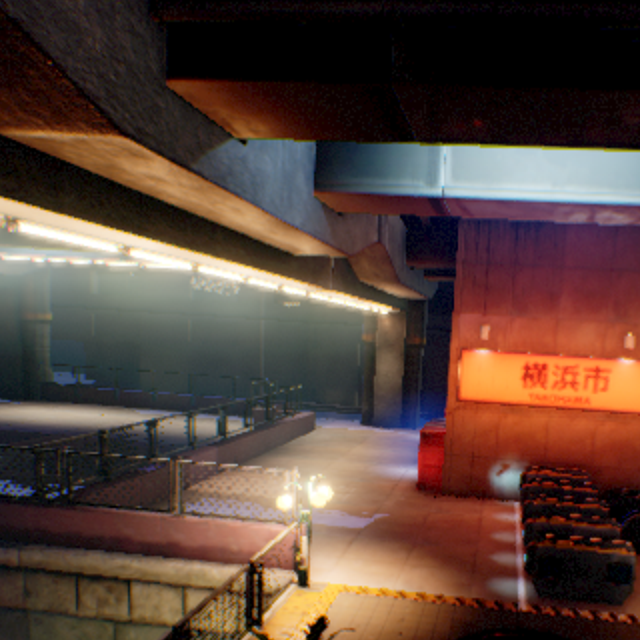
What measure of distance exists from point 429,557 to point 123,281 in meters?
42.3

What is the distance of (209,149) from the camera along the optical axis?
9065mm

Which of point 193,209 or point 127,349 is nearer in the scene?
point 193,209

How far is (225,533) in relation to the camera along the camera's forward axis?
13.4m

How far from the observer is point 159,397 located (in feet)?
126

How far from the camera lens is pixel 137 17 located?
757 cm

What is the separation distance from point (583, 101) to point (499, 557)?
10.4 metres

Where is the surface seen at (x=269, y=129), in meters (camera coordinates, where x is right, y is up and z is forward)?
(-0.58, 2.45, 9.52)

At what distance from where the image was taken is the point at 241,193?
10013 mm

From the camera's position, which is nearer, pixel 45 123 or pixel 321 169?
pixel 45 123

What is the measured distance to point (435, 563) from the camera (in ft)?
44.2

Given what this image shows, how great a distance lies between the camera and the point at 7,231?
93.8 ft

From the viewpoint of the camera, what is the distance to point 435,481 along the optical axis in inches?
792

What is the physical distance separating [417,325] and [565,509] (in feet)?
64.9

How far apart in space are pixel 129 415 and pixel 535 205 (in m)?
28.2

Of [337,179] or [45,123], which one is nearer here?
[45,123]

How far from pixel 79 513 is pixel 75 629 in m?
2.59

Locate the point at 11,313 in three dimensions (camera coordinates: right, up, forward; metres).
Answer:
(-16.83, -0.15, 40.23)

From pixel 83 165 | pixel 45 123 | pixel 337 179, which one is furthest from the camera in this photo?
pixel 337 179

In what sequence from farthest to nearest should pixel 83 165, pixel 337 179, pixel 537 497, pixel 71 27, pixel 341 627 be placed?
pixel 537 497
pixel 337 179
pixel 341 627
pixel 83 165
pixel 71 27

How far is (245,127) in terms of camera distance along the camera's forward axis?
31.4ft

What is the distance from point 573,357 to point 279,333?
3206 cm

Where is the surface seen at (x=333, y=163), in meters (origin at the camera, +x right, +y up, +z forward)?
(0.36, 2.88, 13.25)
